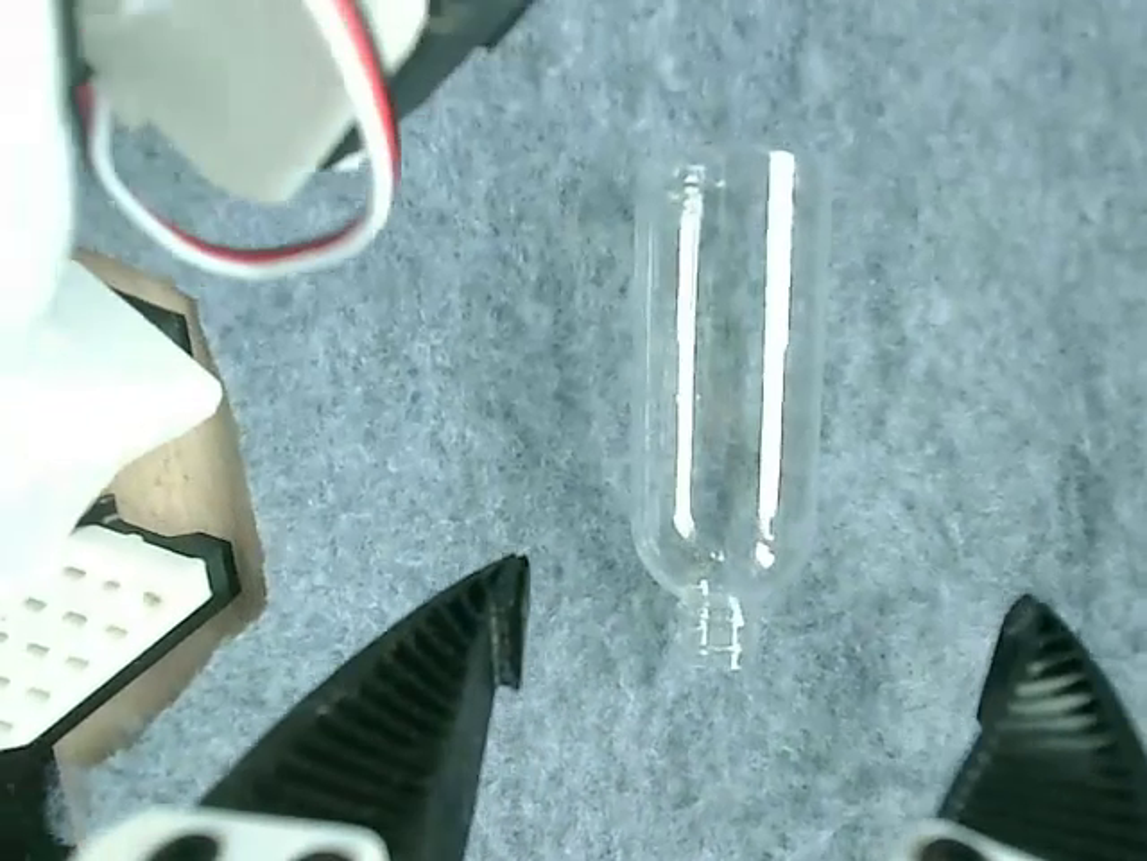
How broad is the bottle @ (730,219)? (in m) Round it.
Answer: It measures about 0.05 metres.
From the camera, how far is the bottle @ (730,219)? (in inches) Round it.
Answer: It's roughly 8 inches from the lens.
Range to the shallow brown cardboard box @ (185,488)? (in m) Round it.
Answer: Around 0.19 metres.
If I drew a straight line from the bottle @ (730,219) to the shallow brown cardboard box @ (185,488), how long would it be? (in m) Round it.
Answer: I get 0.14 metres.
